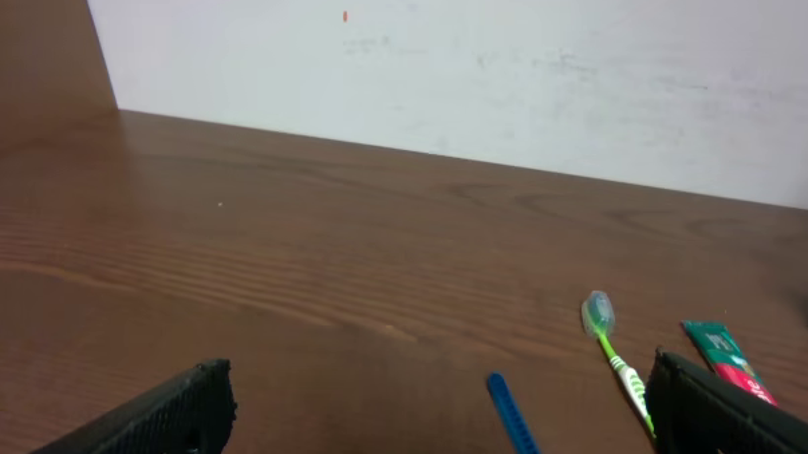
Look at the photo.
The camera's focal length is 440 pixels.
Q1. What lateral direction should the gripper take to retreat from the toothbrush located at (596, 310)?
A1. Left.

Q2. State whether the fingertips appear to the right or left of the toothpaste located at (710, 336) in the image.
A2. Left.

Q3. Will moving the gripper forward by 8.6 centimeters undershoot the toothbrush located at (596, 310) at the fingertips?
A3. Yep.

